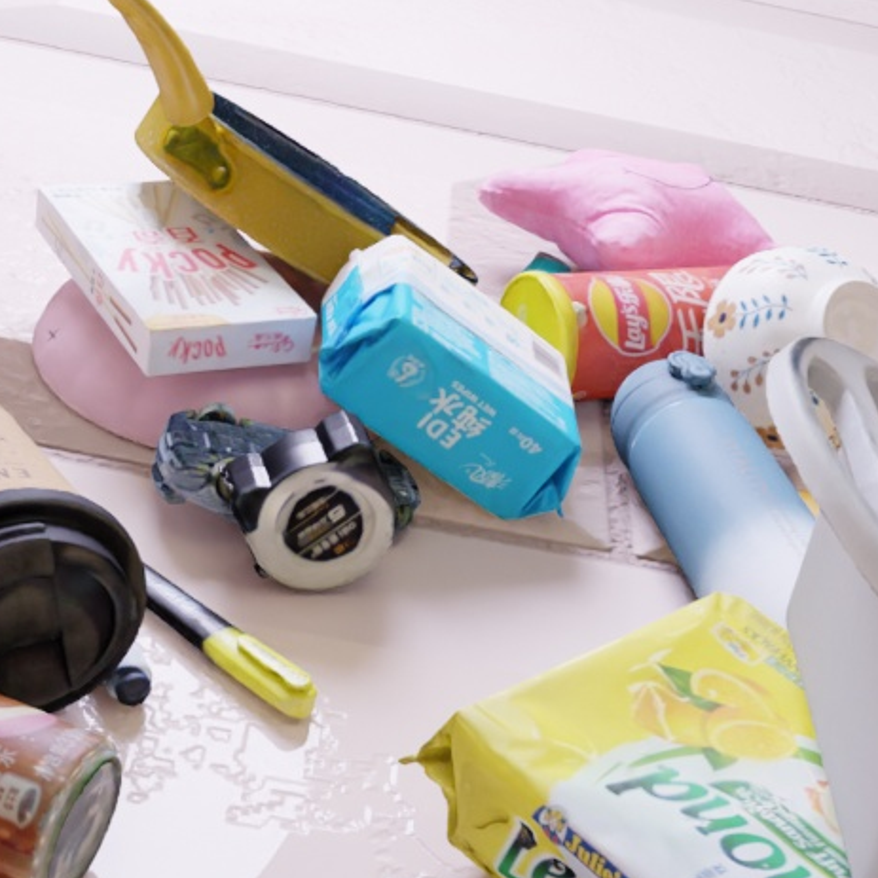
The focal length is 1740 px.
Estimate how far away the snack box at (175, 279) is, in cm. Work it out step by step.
Endpoints: (38, 191), (311, 357)
Physical size ≈ 15.5 cm
Size in the image = √((311 − 38)² + (357 − 191)²) = 320 px
Depth = focal length × physical size / size in the image = 1740 × 15.5 / 320 = 84.3 cm
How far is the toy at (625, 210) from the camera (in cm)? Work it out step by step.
Endpoints: (489, 210), (747, 210)
Physical size ≈ 15.7 cm
Size in the image = 747 − 489 = 258 px
Depth = focal length × physical size / size in the image = 1740 × 15.7 / 258 = 105.9 cm
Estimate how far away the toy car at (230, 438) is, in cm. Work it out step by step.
Endpoints: (157, 442), (418, 506)
Physical size ≈ 11.9 cm
Size in the image = √((418 − 157)² + (506 − 442)²) = 269 px
Depth = focal length × physical size / size in the image = 1740 × 11.9 / 269 = 77.0 cm
